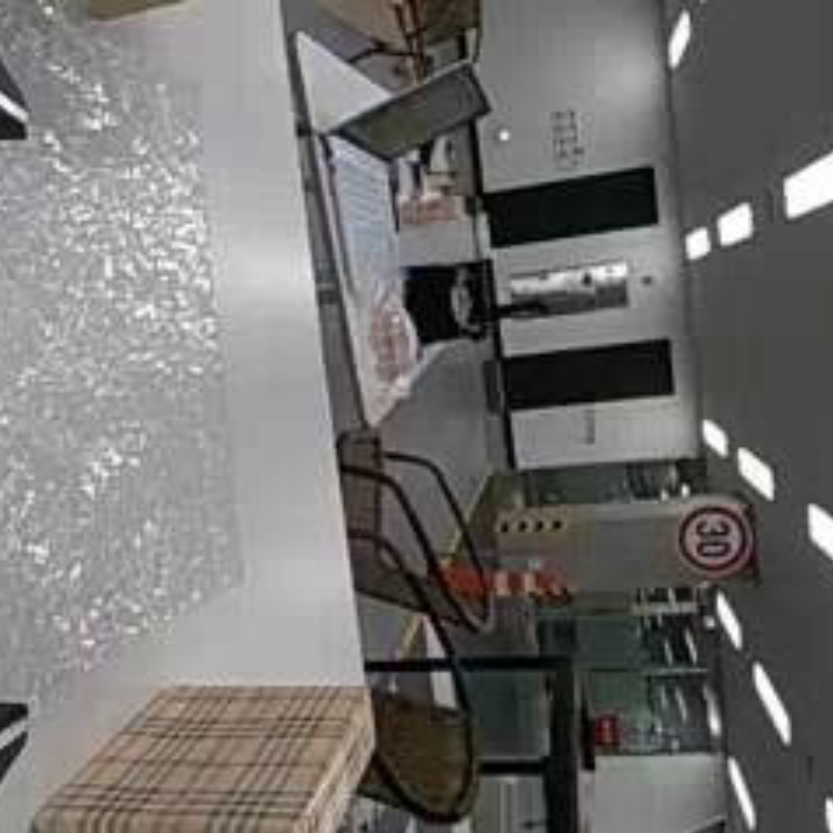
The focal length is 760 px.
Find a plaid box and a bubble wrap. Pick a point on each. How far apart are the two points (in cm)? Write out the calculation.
Plaid box: at (239, 761), depth ≈ 30.2 cm
Bubble wrap: at (57, 505), depth ≈ 30.5 cm
Difference in the image plane ≈ 12.6 cm
Depth difference = 30.5 − 30.2 = 0.3 cm
Total distance = √(difference in the image plane² + depth difference²) = √(12.6² + 0.3²) = 12.6 cm
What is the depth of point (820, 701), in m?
5.96
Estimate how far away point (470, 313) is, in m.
1.66
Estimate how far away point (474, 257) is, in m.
1.53
